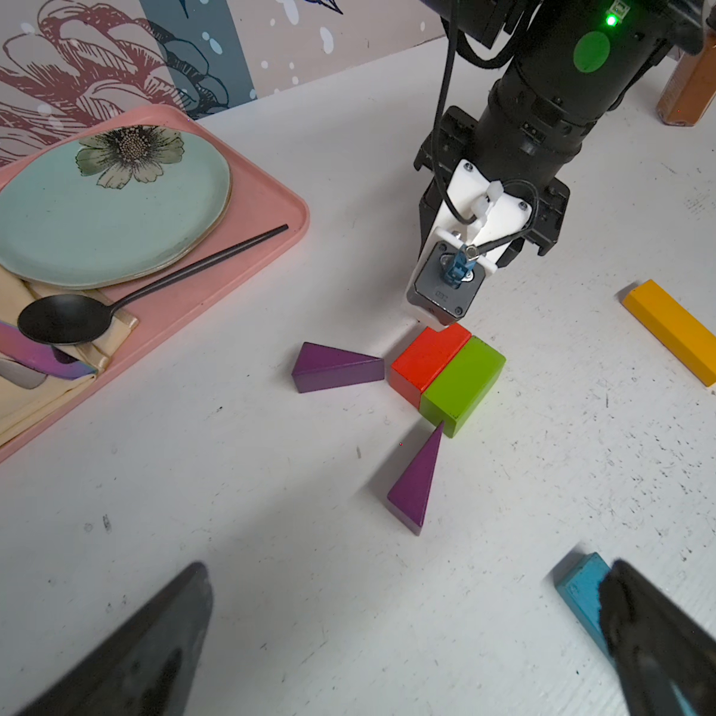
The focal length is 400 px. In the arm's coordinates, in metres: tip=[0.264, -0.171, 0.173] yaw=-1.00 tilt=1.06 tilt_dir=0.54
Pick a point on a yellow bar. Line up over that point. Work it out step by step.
Yellow bar: pixel (648, 302)
Spot straight below the gripper: (393, 614)
Gap right in the picture ≈ 0.210 m
Gap up in the picture ≈ 0.206 m
Picture right, in the arm's axes = (cos(yaw), sin(yaw)) = (cos(-1.00), sin(-1.00)) = (0.540, -0.841)
Picture up, in the arm's axes = (-sin(yaw), cos(yaw)) = (0.841, 0.540)
Move = gap right · picture right + gap up · picture up = 0.210 · (0.540, -0.841) + 0.206 · (0.841, 0.540) = (0.287, -0.065) m
Goal = tip + move = (0.264, -0.171) + (0.287, -0.065) = (0.551, -0.236) m
Distance to move = √(0.287² + (-0.065)²) = 0.294 m
Already lined up (within 0.02 m)? 0.294 ≥ 0.02, so no
